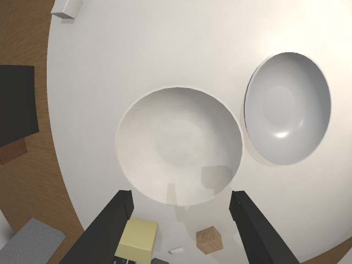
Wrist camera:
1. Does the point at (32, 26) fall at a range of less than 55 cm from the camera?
no
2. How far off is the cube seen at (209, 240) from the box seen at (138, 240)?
14 cm
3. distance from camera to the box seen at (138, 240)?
25 cm
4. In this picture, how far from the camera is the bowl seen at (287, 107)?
22 cm
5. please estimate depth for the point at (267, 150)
21 cm
